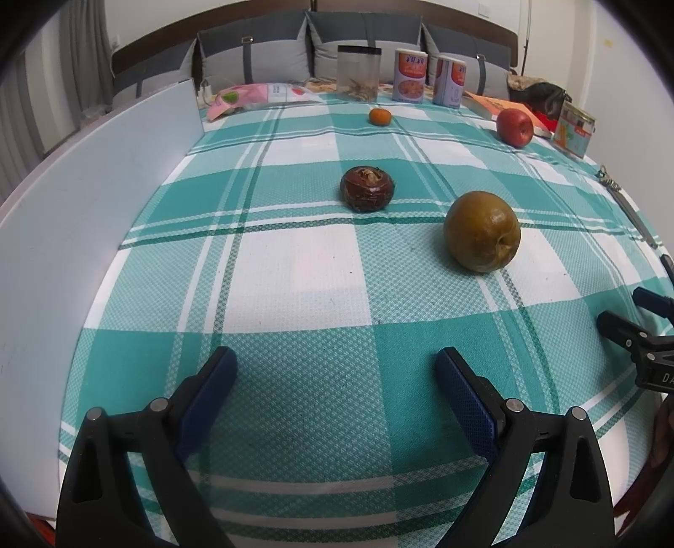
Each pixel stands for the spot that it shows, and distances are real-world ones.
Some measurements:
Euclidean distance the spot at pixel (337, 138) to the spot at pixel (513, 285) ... 9.6 inches
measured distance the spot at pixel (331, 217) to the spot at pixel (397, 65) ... 17.4 inches
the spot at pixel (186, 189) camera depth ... 8.6 inches
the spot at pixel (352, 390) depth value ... 4.1 inches
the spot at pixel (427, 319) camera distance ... 5.0 inches
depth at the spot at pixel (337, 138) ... 10.8 inches
